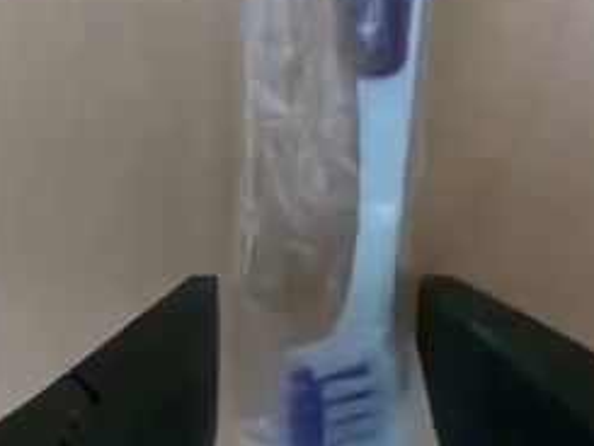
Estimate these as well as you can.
Q: Please compute the straight-line distance between the spot at pixel (44, 430) and the spot at pixel (323, 304). Report lengths in cm.
A: The Euclidean distance from the spot at pixel (44, 430) to the spot at pixel (323, 304) measures 4.7cm.
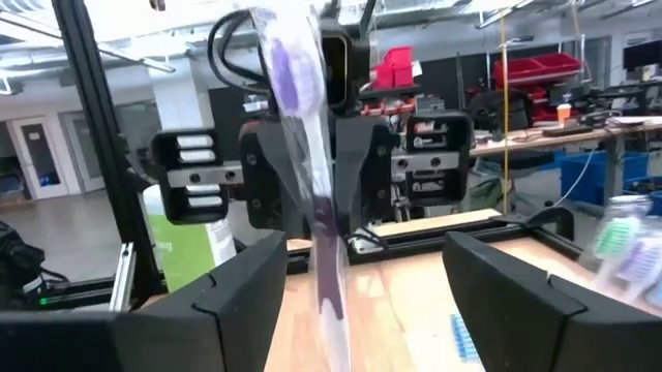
Q: Please compute the straight-line distance between the spot at pixel (633, 49) and the spot at pixel (179, 191). Report lengths in cm.
A: The Euclidean distance from the spot at pixel (633, 49) to the spot at pixel (179, 191) measures 568.0cm.
